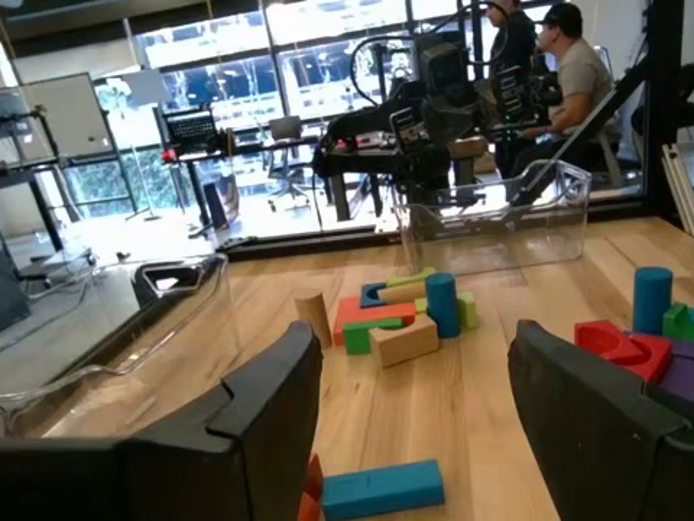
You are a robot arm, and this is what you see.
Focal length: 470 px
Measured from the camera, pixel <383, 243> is 0.71 meters away.
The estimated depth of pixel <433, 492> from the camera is 0.27 meters.
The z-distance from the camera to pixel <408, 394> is 0.36 meters.
